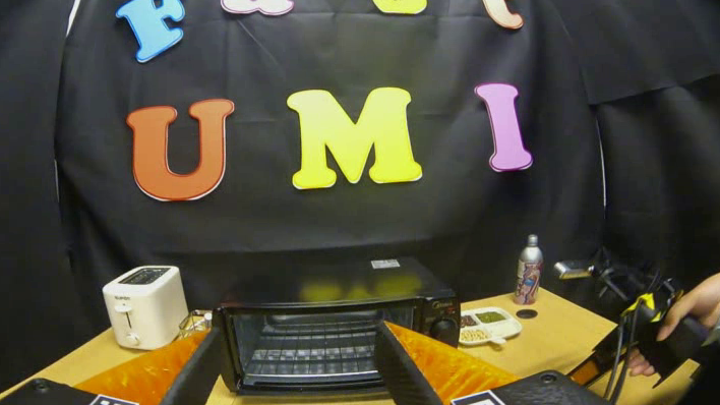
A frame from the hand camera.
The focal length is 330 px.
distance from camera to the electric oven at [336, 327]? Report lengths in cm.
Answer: 57.7 cm
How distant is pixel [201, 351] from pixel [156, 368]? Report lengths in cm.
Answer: 2.4 cm
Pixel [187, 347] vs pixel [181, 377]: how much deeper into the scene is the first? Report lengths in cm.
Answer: 2.4 cm
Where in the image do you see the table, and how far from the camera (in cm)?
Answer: [552, 339], 51.7 cm
